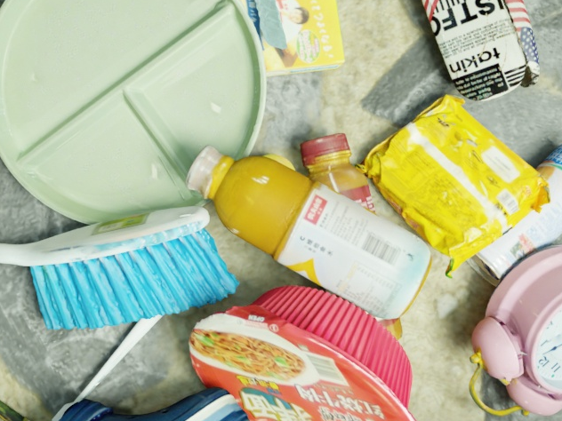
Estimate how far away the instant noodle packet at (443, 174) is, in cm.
67.2
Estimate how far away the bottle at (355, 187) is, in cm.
67.2
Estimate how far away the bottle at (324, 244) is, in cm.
61.0
